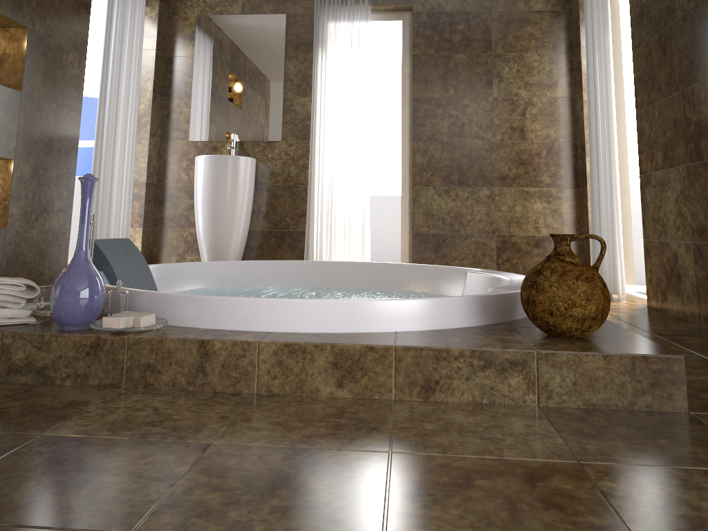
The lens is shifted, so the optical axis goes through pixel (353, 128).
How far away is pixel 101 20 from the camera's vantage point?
4.84 meters

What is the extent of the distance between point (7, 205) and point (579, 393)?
285 cm

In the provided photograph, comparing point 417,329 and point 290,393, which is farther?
point 417,329

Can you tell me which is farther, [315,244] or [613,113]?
[315,244]

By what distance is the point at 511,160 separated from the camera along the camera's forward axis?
4640 mm

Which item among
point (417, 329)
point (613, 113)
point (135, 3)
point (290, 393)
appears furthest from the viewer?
point (135, 3)

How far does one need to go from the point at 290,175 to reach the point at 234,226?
639 mm

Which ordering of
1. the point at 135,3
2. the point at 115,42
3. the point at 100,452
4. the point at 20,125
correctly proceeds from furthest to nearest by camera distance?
1. the point at 135,3
2. the point at 115,42
3. the point at 20,125
4. the point at 100,452

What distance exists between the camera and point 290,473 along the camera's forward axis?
988 mm

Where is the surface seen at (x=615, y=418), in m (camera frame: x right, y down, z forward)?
(0.57, 0.63, 1.30)

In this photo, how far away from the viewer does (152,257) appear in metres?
4.76

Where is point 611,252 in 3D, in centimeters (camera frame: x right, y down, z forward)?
(157, 76, 364)

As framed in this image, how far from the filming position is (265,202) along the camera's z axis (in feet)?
15.6

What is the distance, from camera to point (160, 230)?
479 centimetres

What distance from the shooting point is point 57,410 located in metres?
1.29

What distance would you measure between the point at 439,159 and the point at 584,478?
373cm

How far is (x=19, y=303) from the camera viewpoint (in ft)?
5.44

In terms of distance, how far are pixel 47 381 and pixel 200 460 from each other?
0.68m

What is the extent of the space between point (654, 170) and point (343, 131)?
7.67 ft

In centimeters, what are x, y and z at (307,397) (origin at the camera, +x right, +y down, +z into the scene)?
(-11, 64, 142)

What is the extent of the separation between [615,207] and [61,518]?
3488 millimetres

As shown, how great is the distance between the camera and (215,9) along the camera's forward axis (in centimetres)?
506

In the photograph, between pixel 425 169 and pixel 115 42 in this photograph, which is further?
pixel 425 169
